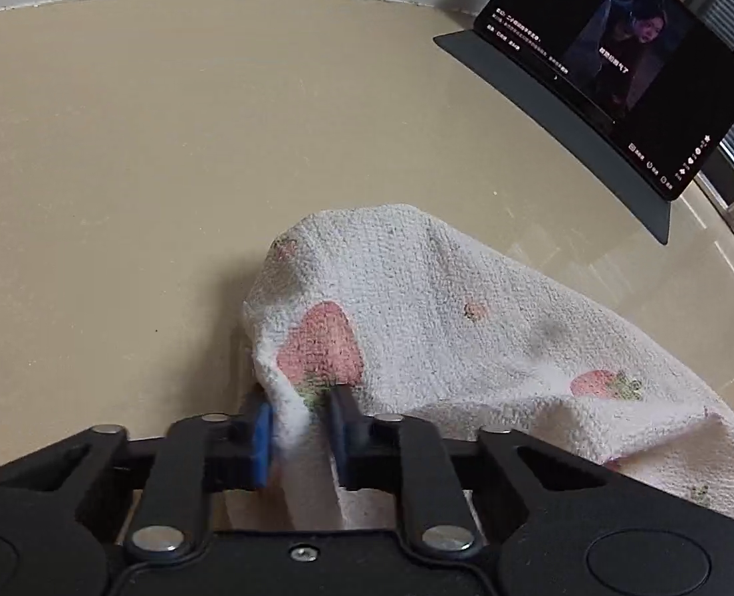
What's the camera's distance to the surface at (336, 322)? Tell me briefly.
Maybe 14.3 cm.
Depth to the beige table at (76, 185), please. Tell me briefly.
Roughly 17.9 cm.
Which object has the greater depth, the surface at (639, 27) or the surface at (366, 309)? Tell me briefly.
The surface at (639, 27).
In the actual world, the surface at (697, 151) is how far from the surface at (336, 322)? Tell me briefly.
Approximately 48.0 cm.
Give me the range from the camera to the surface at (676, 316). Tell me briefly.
The depth is 33.4 cm.
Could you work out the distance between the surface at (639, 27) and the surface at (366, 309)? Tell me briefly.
~47.3 cm
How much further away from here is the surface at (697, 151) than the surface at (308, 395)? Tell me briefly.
Depth difference is 29.0 cm.
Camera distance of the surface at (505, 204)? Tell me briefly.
30.0 cm or so.
